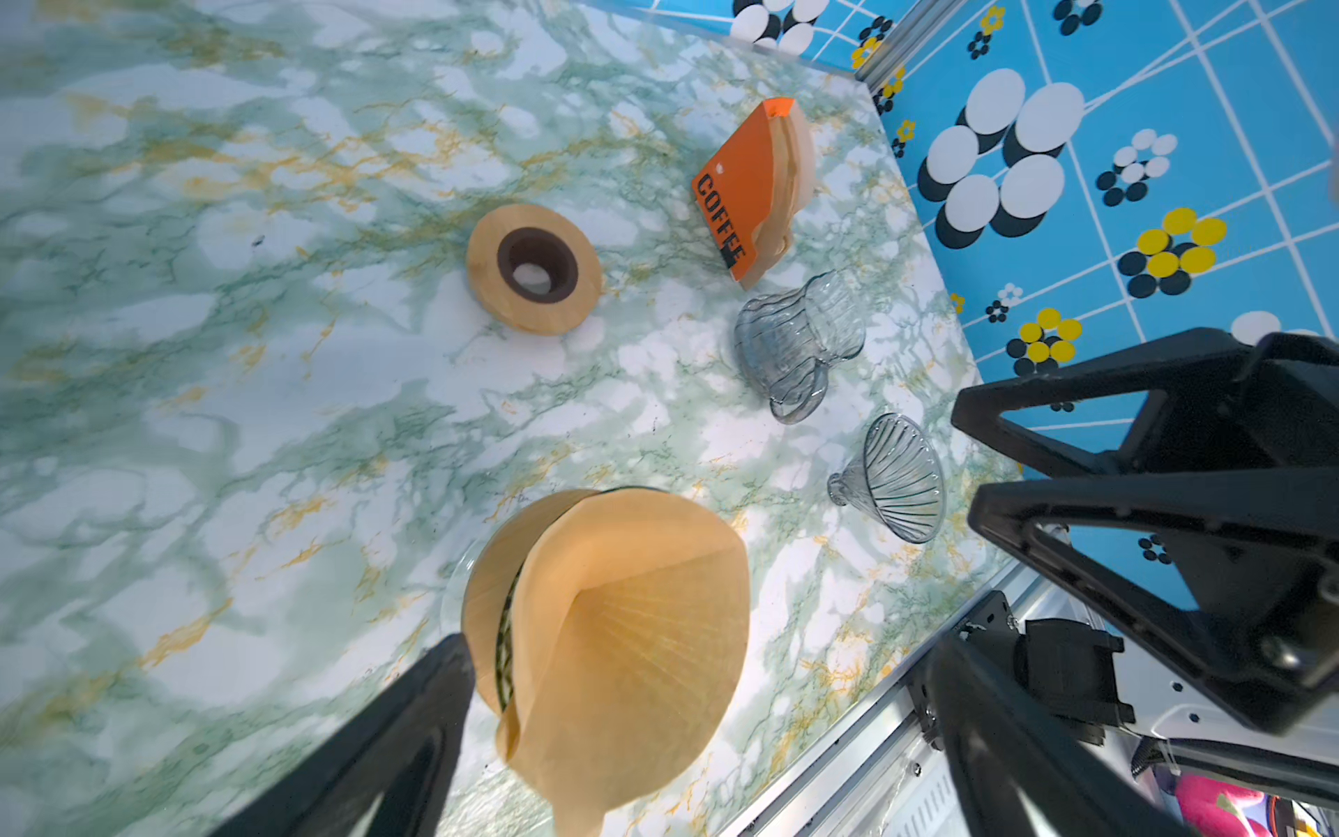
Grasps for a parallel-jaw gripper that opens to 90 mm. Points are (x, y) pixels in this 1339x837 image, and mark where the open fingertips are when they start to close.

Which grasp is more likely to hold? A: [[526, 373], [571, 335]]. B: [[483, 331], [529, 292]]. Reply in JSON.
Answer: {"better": "B", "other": "finger_hits_object"}

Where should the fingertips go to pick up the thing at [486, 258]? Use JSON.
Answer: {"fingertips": [[521, 280], [603, 342]]}

